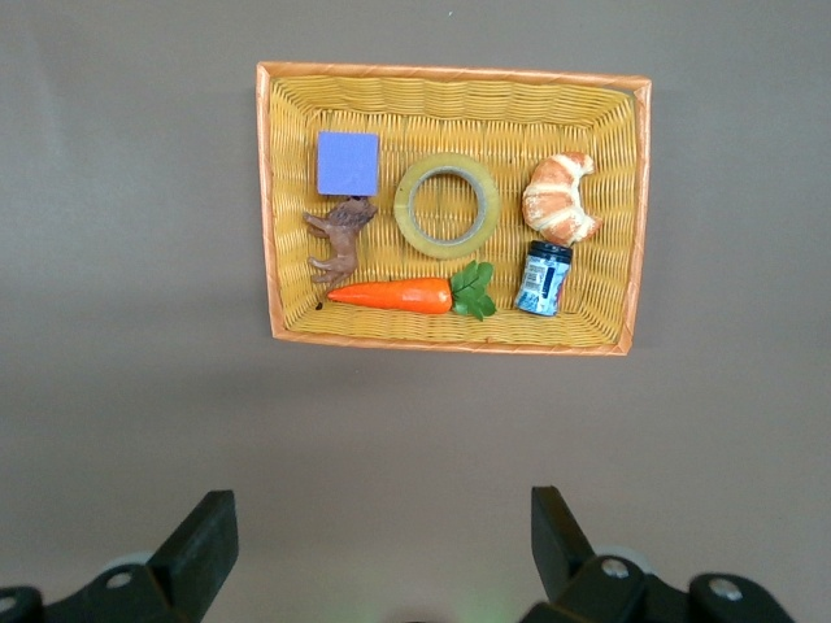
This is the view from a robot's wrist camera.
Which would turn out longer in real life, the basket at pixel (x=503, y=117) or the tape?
basket
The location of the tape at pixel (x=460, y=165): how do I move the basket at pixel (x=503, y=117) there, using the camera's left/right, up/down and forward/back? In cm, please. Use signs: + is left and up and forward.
+4.8, -5.7, -1.4
